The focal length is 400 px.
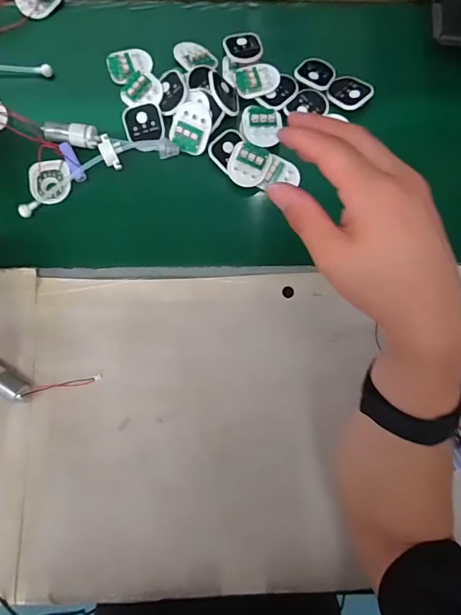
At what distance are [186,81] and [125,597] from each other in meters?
0.59

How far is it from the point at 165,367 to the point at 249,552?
8.24 inches

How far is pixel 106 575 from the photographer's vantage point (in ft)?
1.30

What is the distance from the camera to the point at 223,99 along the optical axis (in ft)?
1.64

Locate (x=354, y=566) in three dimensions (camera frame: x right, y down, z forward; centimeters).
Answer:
(12.3, 25.7, 39.3)

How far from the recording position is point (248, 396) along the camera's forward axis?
0.44 m

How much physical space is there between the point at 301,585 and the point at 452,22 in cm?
70.7

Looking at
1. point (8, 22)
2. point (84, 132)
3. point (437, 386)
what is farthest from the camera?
point (8, 22)

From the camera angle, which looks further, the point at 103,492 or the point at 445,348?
the point at 103,492

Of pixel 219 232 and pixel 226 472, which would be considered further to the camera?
pixel 219 232

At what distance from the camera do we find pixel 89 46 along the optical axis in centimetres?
55.2

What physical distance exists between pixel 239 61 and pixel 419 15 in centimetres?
28.6

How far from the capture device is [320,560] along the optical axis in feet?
1.32

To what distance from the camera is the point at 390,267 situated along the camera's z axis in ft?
0.74

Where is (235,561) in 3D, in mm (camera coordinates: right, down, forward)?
(5, 260, 407)

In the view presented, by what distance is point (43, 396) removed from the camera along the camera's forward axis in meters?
0.43

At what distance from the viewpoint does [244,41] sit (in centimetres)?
54.8

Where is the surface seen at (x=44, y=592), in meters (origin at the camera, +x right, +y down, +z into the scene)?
(-0.188, 0.287, 0.399)

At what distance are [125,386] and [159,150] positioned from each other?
29.1 centimetres

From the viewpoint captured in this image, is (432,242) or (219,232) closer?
(432,242)

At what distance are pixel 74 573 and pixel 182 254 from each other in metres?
0.37

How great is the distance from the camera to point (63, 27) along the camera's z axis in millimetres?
556

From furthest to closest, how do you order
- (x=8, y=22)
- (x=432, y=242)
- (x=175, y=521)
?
(x=8, y=22)
(x=175, y=521)
(x=432, y=242)
